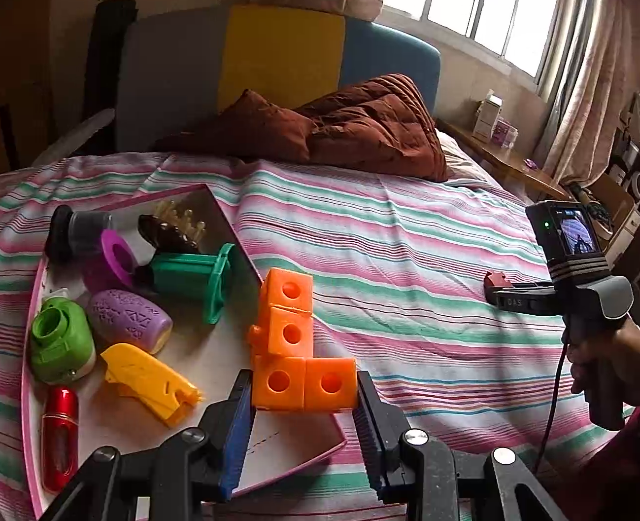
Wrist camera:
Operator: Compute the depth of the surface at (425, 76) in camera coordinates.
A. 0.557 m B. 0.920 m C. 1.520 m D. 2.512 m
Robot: B
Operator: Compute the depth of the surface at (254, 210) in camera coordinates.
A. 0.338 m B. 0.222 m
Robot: A
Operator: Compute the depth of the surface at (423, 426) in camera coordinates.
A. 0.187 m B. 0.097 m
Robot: A
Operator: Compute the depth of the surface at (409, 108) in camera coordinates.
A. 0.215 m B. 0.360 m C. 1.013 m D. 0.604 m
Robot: D
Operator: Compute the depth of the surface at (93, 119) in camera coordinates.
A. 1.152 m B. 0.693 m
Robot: B
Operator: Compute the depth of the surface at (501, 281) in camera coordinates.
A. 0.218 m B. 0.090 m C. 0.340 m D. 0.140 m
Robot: C
